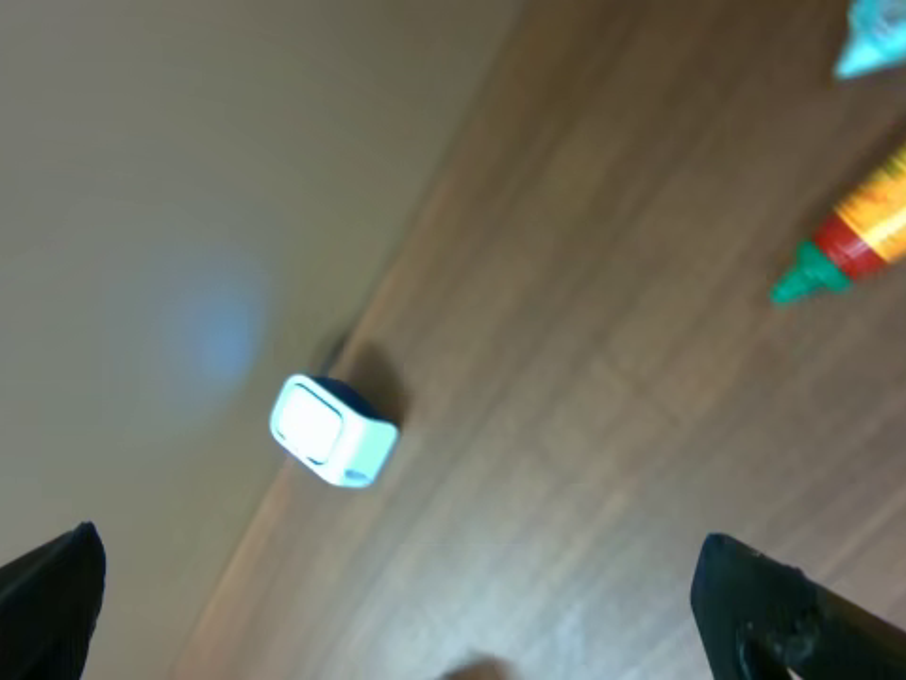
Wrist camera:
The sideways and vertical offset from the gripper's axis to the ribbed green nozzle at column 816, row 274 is 27.3 cm right and 5.7 cm down.
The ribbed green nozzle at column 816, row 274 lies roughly 41.7 cm from the fingertips.
